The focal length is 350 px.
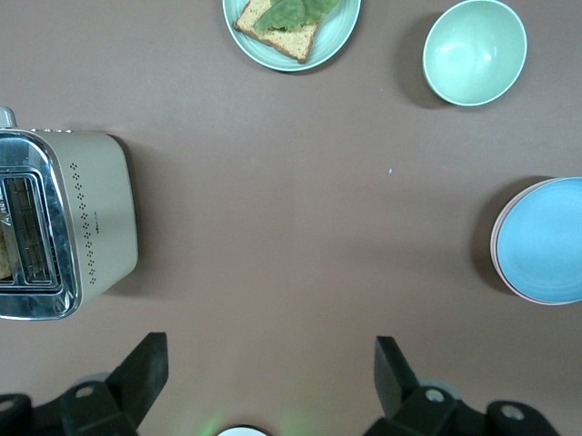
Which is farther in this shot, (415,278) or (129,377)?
(415,278)

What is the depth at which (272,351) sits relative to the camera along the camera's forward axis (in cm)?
65.4

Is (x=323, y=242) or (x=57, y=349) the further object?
(x=57, y=349)

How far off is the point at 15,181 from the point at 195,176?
0.795 ft

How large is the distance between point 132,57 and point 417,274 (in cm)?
58.7

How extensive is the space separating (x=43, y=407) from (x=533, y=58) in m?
0.66

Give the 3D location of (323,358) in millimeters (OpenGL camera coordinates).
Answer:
(54, -252, -649)

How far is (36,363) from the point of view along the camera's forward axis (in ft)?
2.28

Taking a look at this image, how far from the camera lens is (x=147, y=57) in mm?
554

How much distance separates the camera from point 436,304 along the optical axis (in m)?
0.61

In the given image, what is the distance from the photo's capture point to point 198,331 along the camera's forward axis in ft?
2.15

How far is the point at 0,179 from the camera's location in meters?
0.42

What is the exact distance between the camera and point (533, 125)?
1.754 ft

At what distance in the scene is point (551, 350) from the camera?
2.010ft

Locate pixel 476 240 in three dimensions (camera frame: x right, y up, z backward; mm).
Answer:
(303, -30, -580)

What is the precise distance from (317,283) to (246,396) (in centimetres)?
27.3

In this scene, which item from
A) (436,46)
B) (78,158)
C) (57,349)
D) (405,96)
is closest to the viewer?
(78,158)
